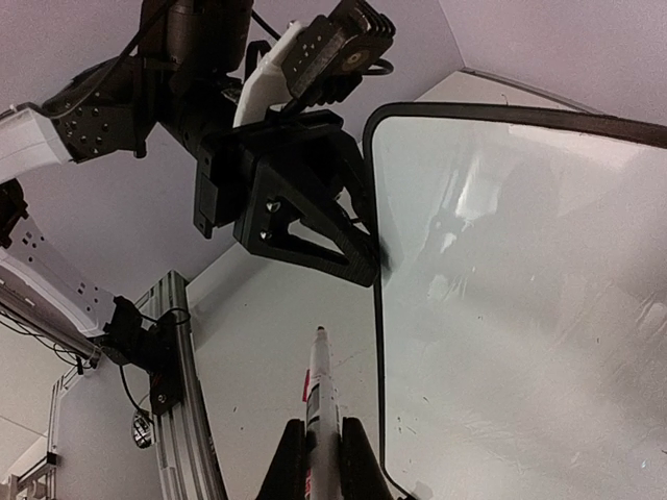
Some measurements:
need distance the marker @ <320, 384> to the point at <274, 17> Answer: Around 57.7 cm
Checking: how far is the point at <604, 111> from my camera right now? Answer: Around 41.0 cm
